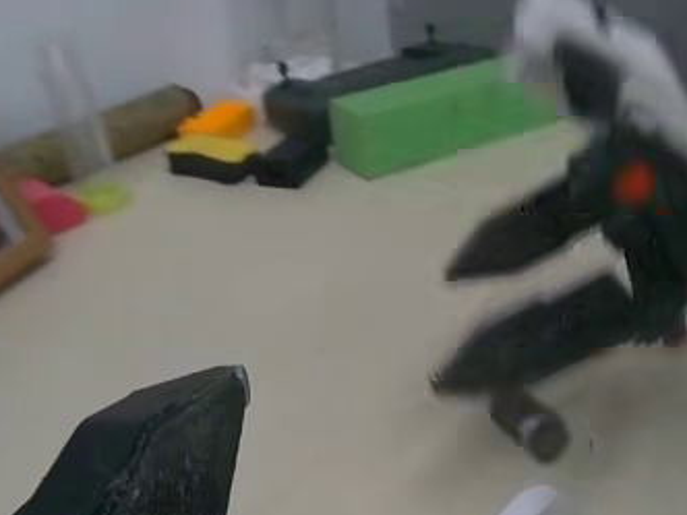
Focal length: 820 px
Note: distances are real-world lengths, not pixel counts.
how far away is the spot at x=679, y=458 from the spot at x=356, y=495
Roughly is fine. 13 cm
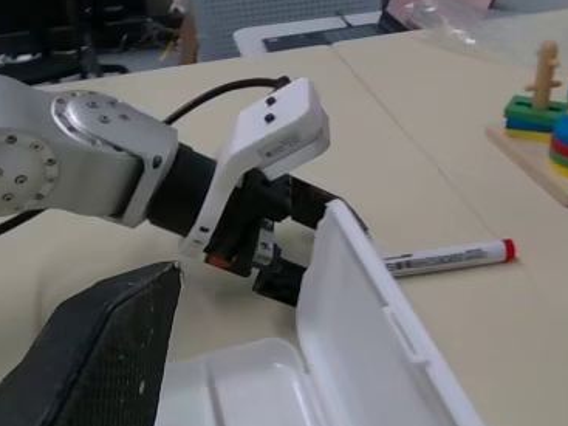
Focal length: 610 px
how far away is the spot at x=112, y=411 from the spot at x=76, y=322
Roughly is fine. 1 cm
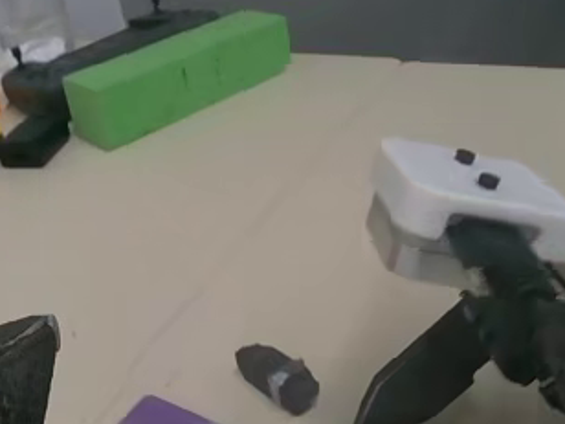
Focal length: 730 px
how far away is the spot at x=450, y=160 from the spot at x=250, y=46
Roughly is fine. 49 cm
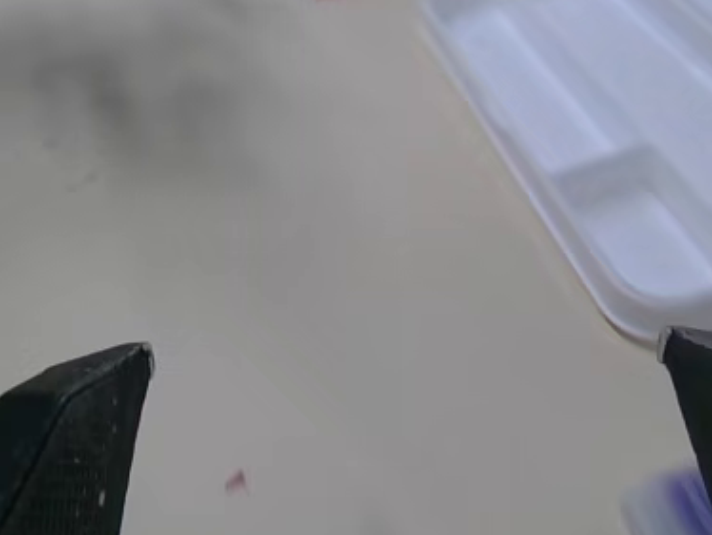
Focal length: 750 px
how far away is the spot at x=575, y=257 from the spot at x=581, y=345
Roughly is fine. 3 cm
